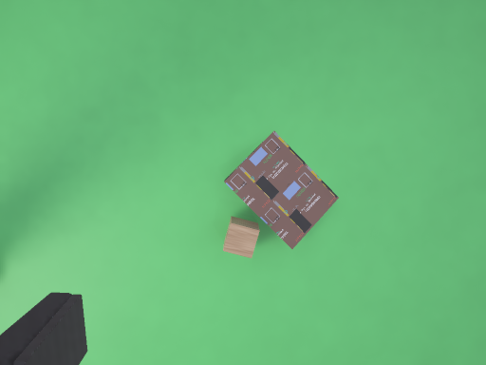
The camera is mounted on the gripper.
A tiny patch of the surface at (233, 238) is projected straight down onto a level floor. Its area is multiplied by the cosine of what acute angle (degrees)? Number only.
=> 0
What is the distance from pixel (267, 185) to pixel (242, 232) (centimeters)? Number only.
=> 5.6
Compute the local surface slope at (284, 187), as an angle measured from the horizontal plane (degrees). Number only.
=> 14
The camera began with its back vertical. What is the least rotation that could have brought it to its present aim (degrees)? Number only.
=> 82
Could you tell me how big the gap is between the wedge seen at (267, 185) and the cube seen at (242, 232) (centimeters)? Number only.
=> 0.8
